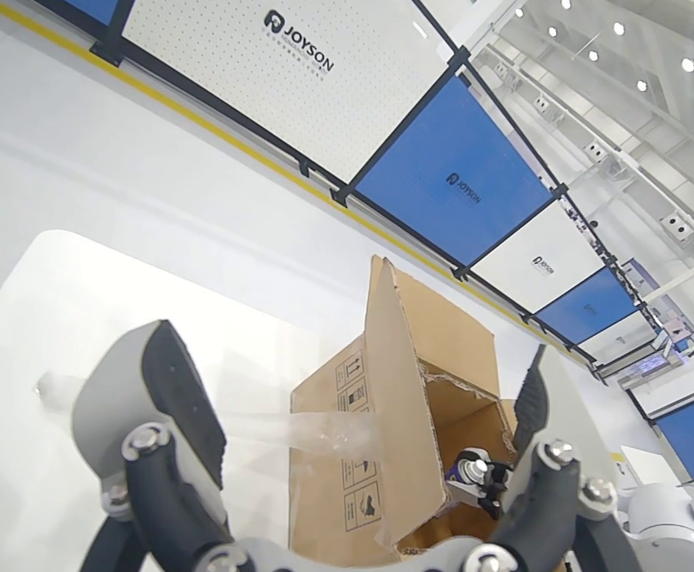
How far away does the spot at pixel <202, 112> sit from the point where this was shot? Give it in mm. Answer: 2162 mm
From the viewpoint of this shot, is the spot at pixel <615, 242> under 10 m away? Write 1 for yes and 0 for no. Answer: 1
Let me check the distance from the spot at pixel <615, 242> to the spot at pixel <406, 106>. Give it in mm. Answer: 5146 mm
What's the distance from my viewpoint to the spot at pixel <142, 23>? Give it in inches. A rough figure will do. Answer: 72 in
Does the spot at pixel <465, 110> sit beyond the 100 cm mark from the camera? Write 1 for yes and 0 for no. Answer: 1
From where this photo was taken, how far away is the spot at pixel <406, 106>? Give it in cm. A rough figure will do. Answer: 229 cm
